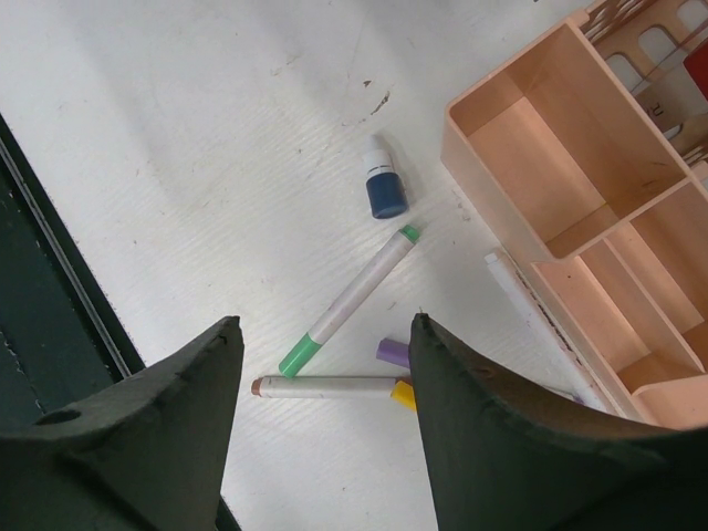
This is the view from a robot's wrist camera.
- depth reading for the spot at pixel (626, 125): 0.21 m
- closer to viewer the spot at pixel (606, 222) vs the spot at pixel (370, 301): the spot at pixel (606, 222)
- the spot at pixel (318, 196) z distance from camera: 0.31 m
